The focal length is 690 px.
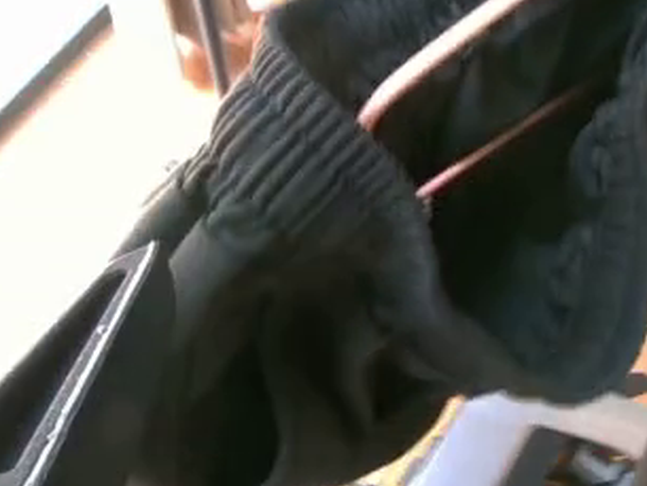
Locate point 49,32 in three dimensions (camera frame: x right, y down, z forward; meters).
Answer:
(-0.562, -0.433, 1.512)

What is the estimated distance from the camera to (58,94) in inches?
57.82

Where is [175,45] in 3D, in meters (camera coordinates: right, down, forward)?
(-0.274, -0.370, 1.353)

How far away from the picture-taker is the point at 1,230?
1343 mm

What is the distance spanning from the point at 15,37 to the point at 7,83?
0.110 m

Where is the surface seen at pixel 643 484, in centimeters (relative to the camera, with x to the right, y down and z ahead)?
(19.7, 14.9, 39.7)

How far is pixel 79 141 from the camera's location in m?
1.421

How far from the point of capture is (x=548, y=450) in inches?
37.51

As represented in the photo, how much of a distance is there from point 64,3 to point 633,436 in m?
1.391

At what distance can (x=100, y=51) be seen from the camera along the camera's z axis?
4.961 feet

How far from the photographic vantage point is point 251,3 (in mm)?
1440

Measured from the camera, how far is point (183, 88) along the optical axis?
146.9cm

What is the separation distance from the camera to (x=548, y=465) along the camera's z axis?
947 millimetres

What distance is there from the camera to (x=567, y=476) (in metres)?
0.953
